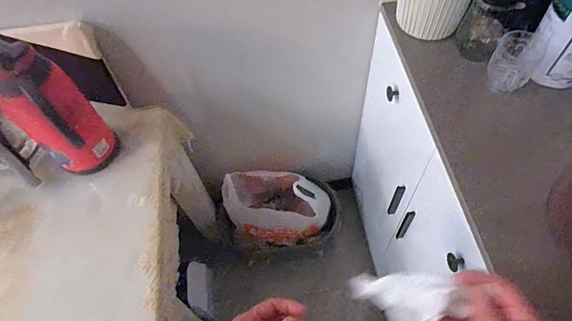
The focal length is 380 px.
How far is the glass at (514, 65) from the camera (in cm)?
71.2
